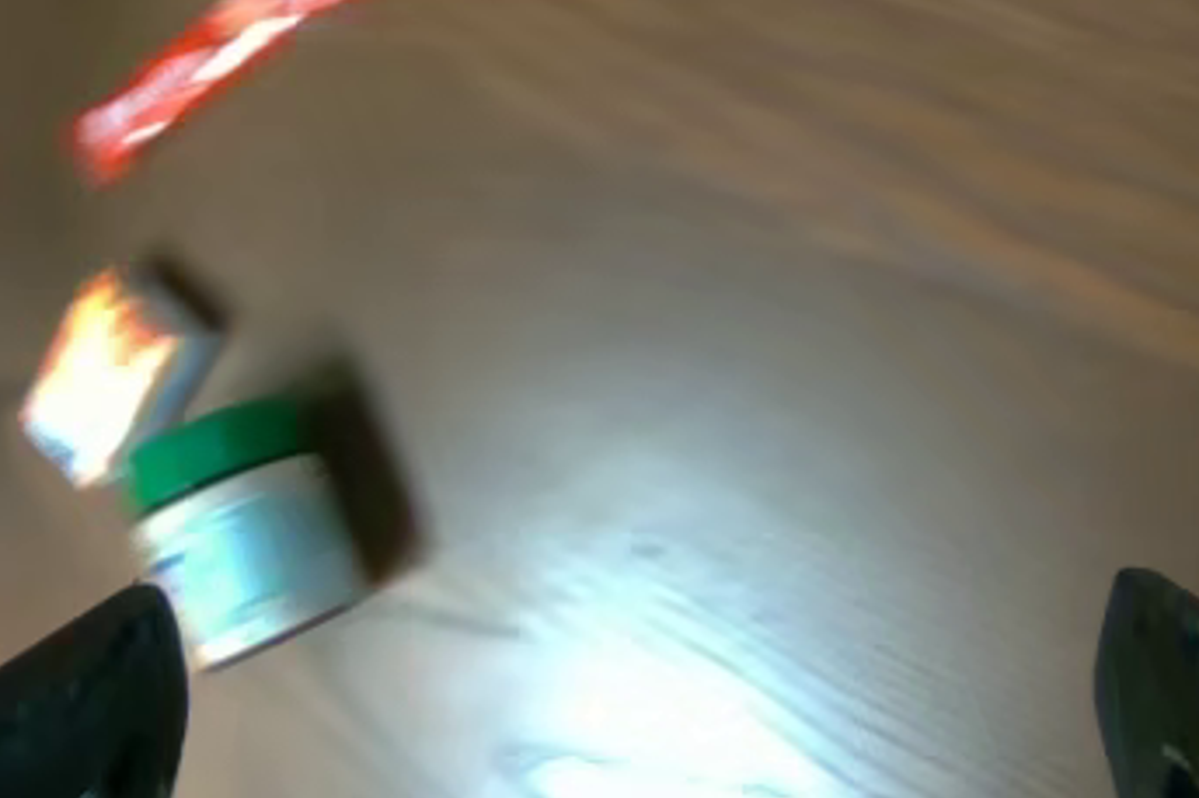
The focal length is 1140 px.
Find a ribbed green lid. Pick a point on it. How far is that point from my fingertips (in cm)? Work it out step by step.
Where the fingertips would meet: pixel (617, 678), depth ≈ 9.5 cm
Ribbed green lid: pixel (238, 437), depth ≈ 40.4 cm
Forward = object depth - fingertip depth = 40.4 - 9.5 = 30.9 cm
Right of the fingertips ≈ -13.6 cm
Down from the fingertips ≈ 2.7 cm
Distance = sqrt(forward^2 + right^2 + down^2) = sqrt(30.9^2 + (-13.6)^2 + 2.7^2) = 33.9 cm
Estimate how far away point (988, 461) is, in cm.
35.6
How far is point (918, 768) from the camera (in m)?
0.364
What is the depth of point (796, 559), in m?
0.379
